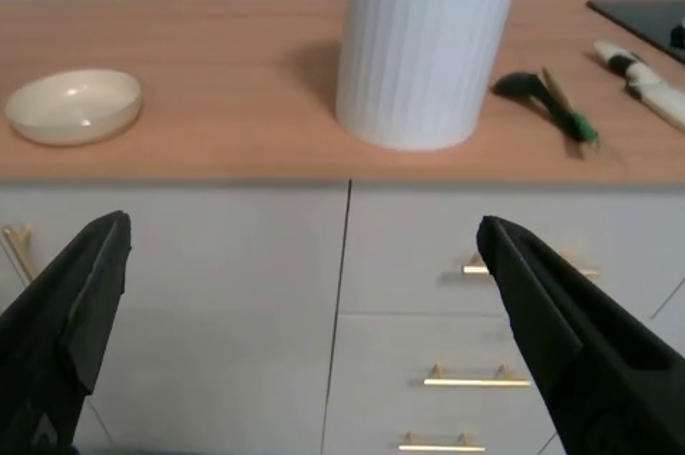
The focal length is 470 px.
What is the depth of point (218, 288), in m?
0.560
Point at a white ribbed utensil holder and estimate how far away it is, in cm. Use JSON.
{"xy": [422, 55], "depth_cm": 36.8}
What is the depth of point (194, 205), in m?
0.465
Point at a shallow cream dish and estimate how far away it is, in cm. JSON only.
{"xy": [75, 105], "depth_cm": 50.2}
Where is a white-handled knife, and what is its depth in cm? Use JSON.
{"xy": [662, 92], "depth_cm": 49.6}
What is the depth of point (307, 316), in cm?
59.3
